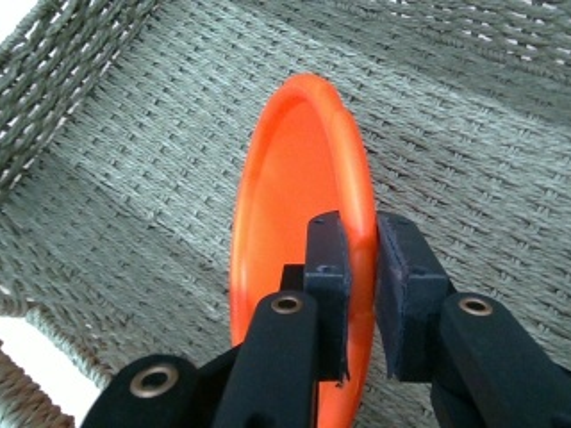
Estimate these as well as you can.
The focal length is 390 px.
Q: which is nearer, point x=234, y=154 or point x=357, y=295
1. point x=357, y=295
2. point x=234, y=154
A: 1. point x=357, y=295
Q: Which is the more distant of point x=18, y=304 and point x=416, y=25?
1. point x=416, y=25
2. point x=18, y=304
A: 1. point x=416, y=25
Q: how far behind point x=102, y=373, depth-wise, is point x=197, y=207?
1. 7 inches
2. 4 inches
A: 2. 4 inches
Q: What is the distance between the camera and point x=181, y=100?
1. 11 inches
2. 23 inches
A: 1. 11 inches
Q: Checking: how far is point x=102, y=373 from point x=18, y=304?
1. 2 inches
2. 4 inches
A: 1. 2 inches
